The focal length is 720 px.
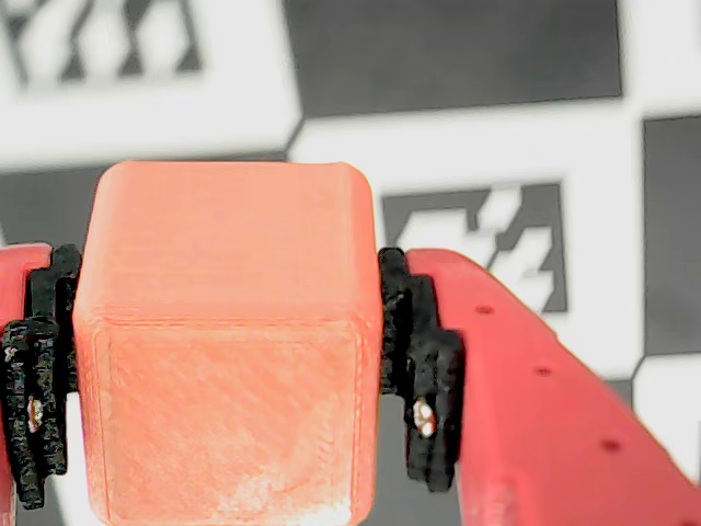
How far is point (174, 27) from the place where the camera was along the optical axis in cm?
12.0

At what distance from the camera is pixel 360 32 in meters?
0.120

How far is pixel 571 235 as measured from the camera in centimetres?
13.5

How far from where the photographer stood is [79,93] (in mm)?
124

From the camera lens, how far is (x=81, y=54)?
0.121 meters

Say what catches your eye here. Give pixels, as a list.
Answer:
- orange cube (223,350)

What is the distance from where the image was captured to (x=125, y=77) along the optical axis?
12.3 cm

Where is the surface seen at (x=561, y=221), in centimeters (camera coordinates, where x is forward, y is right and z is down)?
(13.4, 3.5, -0.7)

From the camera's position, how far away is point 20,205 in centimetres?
13.1

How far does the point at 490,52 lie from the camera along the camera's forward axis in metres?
0.121

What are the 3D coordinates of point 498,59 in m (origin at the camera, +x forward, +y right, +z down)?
(0.122, 0.021, -0.034)
